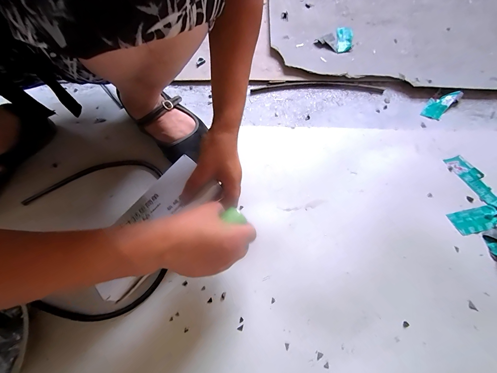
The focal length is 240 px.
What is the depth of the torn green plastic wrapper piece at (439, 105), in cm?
54.1
